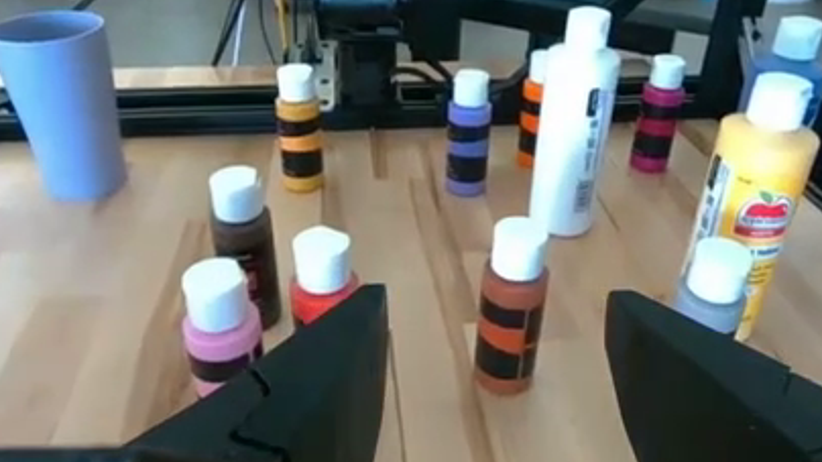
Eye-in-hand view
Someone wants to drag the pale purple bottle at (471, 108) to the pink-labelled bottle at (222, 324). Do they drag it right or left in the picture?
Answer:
left
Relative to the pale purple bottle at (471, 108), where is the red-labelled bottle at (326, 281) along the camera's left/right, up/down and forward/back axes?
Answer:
left: 7.7cm, down: 10.7cm, back: 19.6cm
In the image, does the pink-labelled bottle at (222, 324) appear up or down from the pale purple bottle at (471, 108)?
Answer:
down
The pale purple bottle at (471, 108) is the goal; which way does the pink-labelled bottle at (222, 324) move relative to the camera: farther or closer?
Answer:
farther
